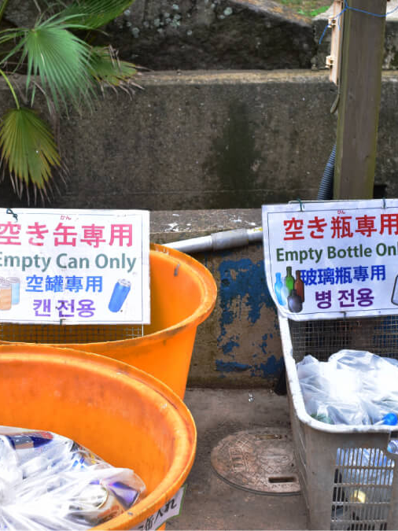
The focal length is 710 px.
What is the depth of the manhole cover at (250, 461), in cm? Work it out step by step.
Edge pixels: (210, 462), (295, 462)
True size ~ 37.1 cm
Size in pixels = 295 - 210 = 85 px
Depth = focal length * true size / size in pixels = 710 * 37.1 / 85 = 309.9 cm
